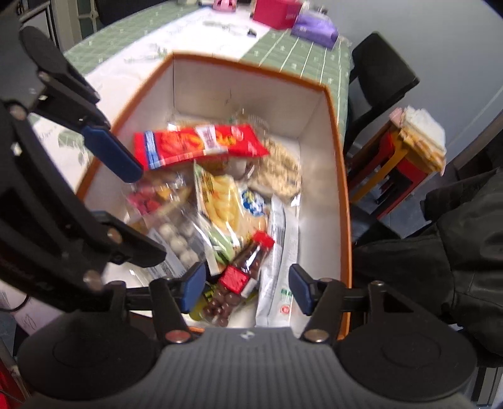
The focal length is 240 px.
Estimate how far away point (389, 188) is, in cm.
96.8
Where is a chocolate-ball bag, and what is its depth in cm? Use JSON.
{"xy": [242, 274], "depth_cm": 20.2}
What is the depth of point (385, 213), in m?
1.10
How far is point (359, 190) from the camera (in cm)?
107.0
